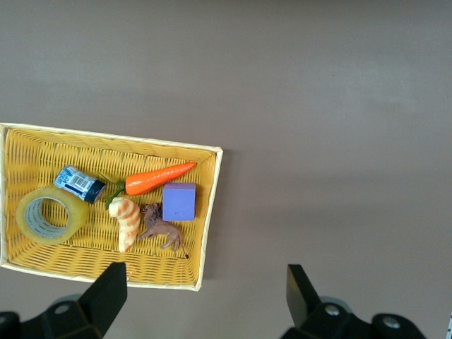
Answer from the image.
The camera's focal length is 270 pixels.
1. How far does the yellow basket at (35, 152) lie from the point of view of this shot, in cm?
Roughly 53.0 cm from the viewpoint.
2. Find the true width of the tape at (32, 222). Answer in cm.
Somewhere near 11.6 cm.
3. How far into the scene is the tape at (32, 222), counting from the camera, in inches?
It's roughly 20.7 in from the lens.
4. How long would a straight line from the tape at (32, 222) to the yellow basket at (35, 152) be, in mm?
The distance is about 138 mm.
